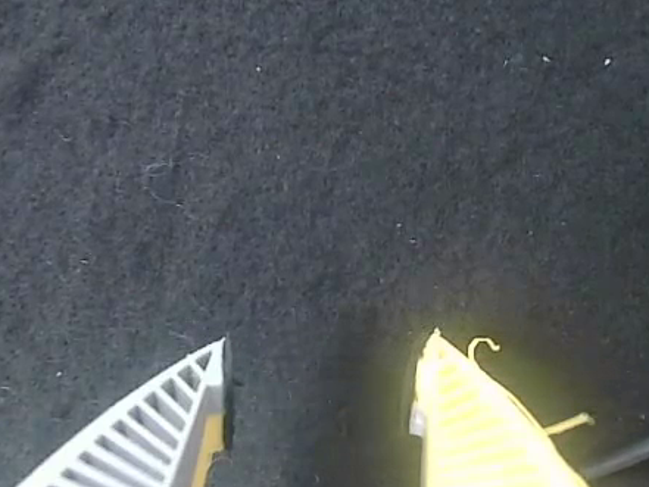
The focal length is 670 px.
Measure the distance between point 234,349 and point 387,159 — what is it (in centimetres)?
6.0

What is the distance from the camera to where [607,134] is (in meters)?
0.170

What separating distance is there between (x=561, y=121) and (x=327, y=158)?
2.31 inches

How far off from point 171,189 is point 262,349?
0.152ft

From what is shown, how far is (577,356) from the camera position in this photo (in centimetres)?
15.7

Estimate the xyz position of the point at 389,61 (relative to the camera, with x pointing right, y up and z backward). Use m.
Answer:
(0.017, 0.047, -0.175)

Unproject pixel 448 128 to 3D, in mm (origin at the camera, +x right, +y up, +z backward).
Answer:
(31, 29, -170)

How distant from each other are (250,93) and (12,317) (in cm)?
8.1

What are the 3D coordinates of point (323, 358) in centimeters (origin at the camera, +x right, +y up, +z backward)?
(0.0, -2.7, -15.7)

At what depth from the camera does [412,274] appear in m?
0.162

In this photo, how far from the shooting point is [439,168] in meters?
0.168

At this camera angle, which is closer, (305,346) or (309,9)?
(305,346)

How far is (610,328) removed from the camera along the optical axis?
0.159 meters

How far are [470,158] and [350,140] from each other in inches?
1.17

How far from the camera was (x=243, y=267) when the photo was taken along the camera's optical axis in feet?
0.532

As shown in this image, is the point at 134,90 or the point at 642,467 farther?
the point at 134,90

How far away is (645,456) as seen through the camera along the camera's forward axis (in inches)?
5.98

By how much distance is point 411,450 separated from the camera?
5.98 inches

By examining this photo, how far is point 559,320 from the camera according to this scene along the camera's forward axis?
159 millimetres
